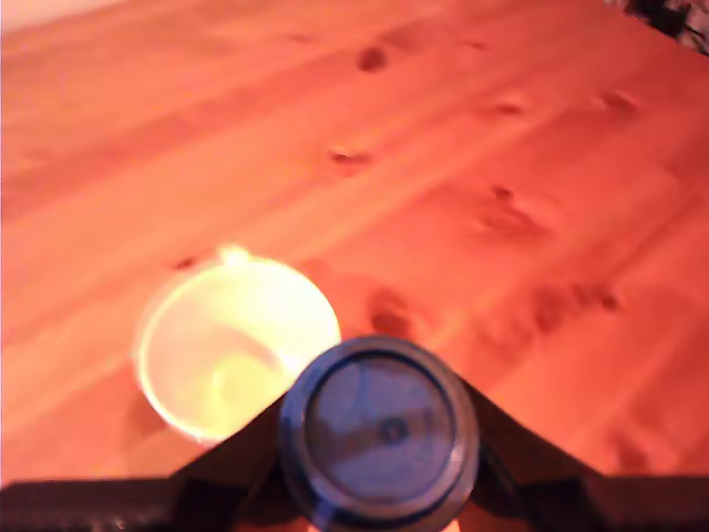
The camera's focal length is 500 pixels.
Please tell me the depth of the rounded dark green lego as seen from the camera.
I don't see the rounded dark green lego anywhere in the frame.
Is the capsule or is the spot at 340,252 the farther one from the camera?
The spot at 340,252.
